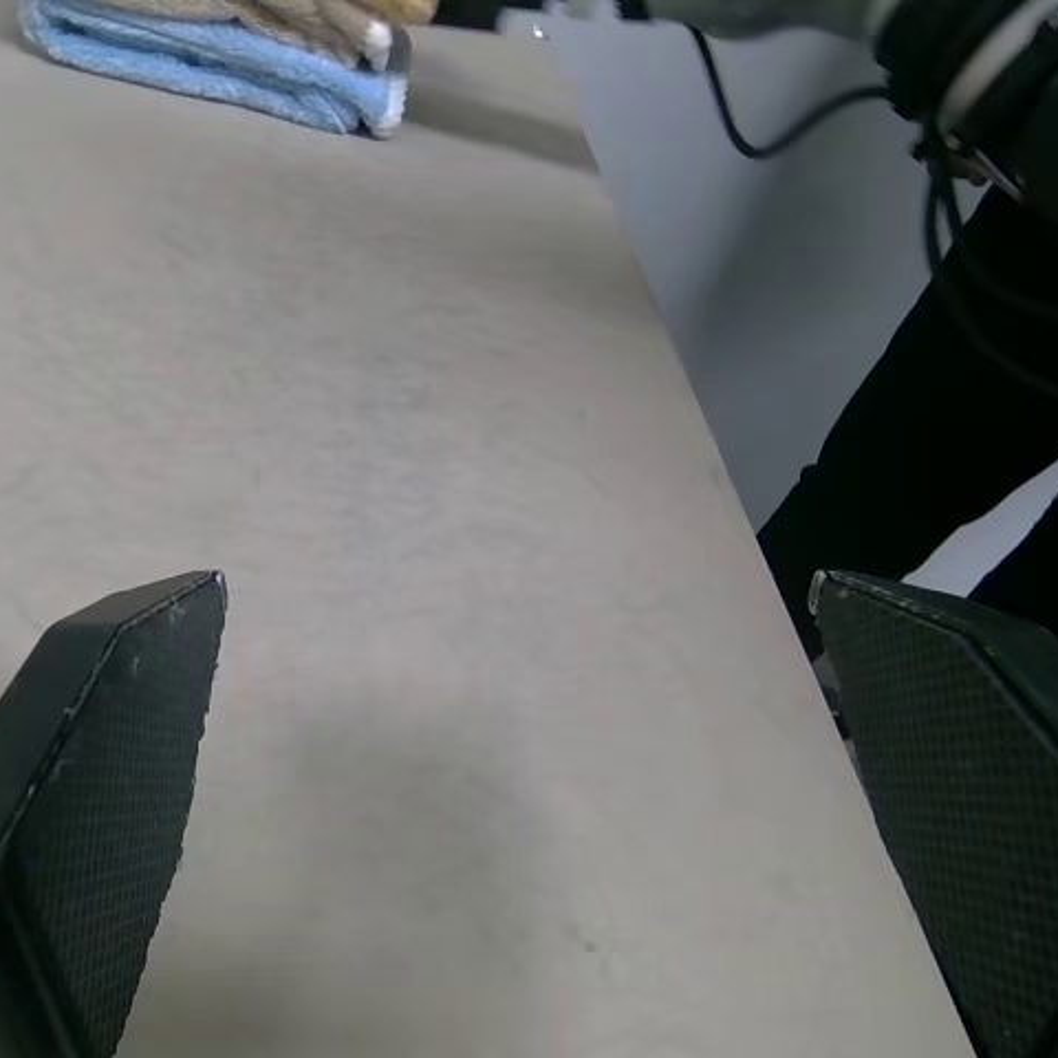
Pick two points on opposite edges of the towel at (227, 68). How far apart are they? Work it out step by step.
Actual span ≈ 16.2 cm
Opposite edges: (45, 52), (407, 85)
Apparent span = √((407 - 45)² + (85 - 52)²) = 364 px
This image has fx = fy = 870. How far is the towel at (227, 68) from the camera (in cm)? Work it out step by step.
Distance from the camera = focal length · actual span / apparent span = 870 · 16.2 / 364 = 38.7 cm
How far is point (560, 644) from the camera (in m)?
0.197
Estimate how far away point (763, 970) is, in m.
0.151
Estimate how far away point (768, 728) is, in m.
0.196
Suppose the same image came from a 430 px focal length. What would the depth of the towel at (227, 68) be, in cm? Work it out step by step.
Distance from the camera = focal length · actual span / apparent span = 430 · 16.2 / 364 = 19.1 cm
